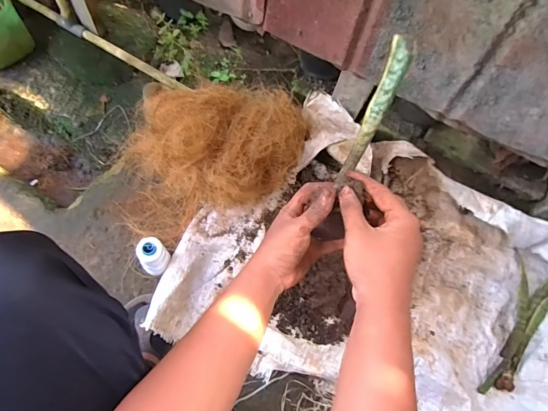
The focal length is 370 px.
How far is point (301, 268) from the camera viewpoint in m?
0.470

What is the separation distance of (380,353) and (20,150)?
1049 millimetres

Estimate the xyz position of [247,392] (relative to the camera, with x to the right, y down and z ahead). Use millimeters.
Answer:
(-51, 350, 685)

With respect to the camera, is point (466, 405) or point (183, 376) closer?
point (183, 376)

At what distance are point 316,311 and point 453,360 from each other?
26.7 centimetres

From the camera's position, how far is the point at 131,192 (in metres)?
0.769

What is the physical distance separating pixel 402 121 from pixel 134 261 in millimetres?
691

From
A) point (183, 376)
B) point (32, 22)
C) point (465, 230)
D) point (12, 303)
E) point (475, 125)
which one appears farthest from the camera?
point (32, 22)

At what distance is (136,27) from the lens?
0.931m

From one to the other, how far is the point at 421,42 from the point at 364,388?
527 mm

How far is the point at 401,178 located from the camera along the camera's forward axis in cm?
89.3

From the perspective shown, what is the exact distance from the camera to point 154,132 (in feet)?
2.409

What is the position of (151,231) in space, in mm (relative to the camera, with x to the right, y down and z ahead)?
(-257, 55, 747)

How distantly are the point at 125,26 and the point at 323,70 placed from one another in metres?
0.517

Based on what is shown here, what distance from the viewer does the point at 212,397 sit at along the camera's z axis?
0.347 metres

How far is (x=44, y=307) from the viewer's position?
0.293 m

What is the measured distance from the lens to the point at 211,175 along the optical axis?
2.442ft

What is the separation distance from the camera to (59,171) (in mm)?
954

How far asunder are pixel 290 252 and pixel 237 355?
0.127 m

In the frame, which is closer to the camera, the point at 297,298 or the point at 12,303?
the point at 12,303

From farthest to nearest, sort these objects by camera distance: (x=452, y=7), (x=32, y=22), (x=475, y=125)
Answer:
(x=32, y=22), (x=475, y=125), (x=452, y=7)

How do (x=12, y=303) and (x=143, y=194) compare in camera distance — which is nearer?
(x=12, y=303)

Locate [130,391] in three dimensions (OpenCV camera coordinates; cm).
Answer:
(-14.0, 18.2, 34.8)
